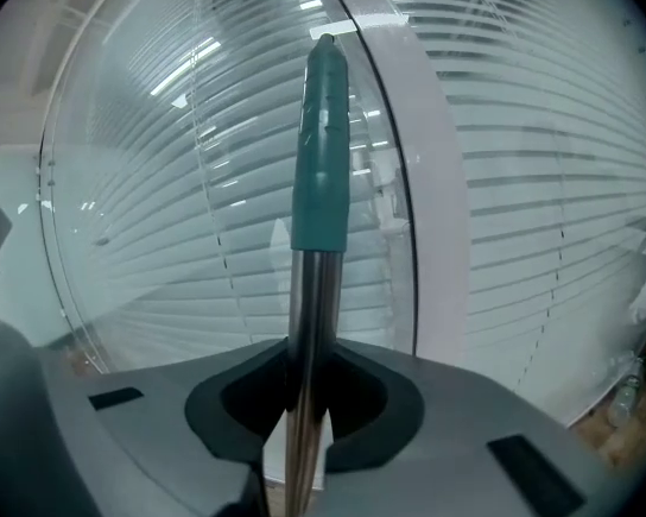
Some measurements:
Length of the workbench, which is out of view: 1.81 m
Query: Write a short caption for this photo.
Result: Gripper holding a teal-handled metal tool
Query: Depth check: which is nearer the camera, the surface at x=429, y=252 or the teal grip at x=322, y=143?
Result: Looks like the teal grip at x=322, y=143.
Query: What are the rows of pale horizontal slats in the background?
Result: They are window blinds.
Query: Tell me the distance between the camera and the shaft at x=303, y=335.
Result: The depth is 3.1 in.
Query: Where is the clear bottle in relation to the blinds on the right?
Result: The clear bottle is on the floor, next to the lower right end of the blinds.
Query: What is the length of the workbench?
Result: 1.81 m
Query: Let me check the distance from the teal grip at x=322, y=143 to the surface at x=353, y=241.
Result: ~3.2 in
